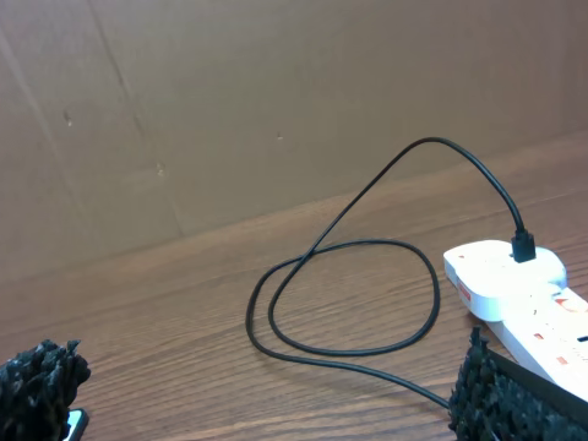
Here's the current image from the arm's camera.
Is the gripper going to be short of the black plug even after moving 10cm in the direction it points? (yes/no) Yes
